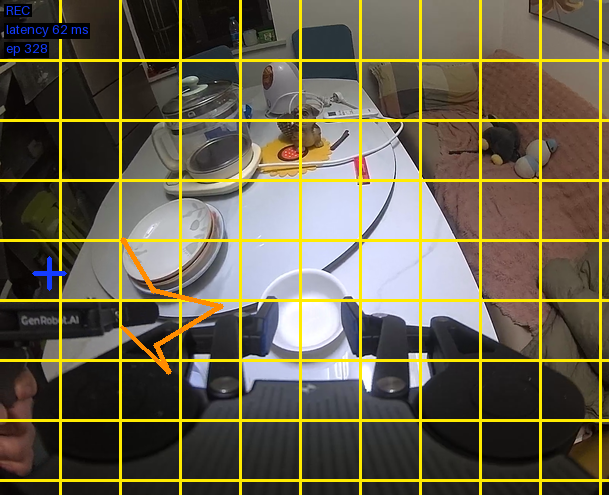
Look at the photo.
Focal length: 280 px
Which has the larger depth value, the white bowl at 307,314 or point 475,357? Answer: the white bowl at 307,314
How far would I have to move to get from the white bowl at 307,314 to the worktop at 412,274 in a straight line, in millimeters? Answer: about 171 mm
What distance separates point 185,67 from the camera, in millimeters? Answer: about 1401 mm
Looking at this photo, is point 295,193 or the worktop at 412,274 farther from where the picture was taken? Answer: point 295,193
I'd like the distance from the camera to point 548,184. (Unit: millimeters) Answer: about 954 mm
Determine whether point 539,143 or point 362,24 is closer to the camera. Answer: point 539,143
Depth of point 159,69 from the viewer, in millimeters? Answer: about 1555 mm
